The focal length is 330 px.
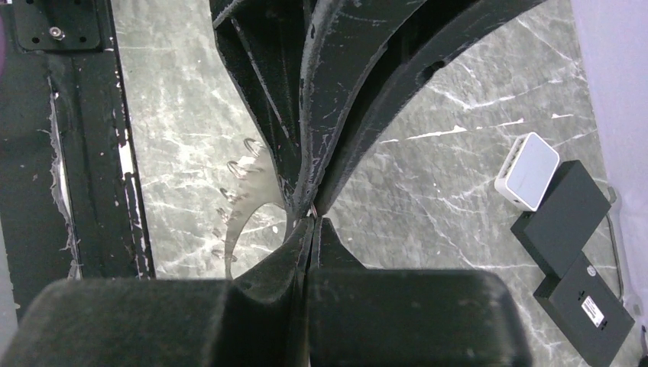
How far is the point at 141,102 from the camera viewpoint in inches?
14.23

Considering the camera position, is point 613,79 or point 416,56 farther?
point 613,79

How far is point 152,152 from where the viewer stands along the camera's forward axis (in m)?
0.36

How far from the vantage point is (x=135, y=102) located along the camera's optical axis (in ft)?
1.18

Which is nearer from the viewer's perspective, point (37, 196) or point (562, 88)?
point (37, 196)

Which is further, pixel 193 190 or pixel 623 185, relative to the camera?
pixel 623 185

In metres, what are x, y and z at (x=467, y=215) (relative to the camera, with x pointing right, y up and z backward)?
(0.196, -0.049, -0.473)

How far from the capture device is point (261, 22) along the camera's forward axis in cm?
10.5

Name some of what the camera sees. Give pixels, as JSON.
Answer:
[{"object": "keyring", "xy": [243, 201]}]

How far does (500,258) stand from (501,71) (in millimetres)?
286

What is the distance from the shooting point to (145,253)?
350 mm

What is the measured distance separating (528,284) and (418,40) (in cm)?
53.8

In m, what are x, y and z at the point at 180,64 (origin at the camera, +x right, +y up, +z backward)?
(-0.170, 0.134, -0.376)

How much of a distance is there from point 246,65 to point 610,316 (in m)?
0.65

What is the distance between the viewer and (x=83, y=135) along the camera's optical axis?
0.34 meters

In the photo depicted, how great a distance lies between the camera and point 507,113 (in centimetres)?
50.9

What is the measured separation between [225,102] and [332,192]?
30.0 cm

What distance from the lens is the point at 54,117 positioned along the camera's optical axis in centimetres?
33.2
